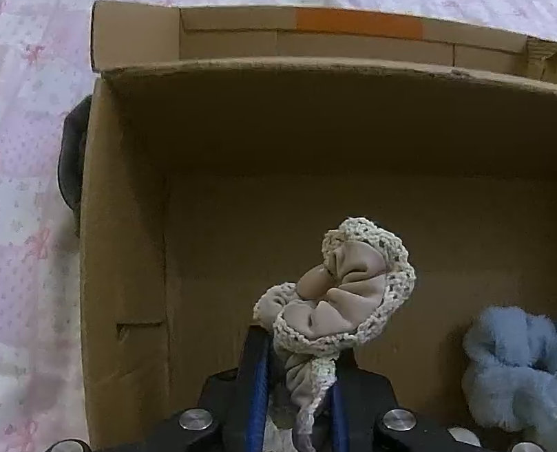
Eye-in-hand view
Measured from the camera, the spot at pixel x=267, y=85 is 0.137 m away.
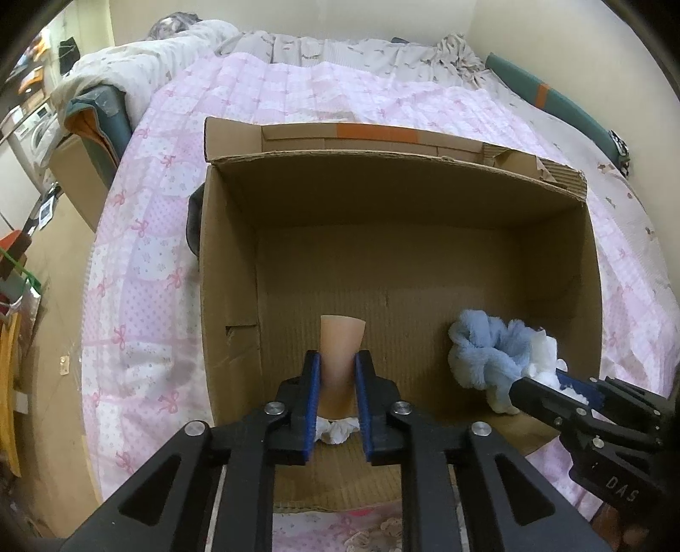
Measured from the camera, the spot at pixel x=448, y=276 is 0.220 m away.
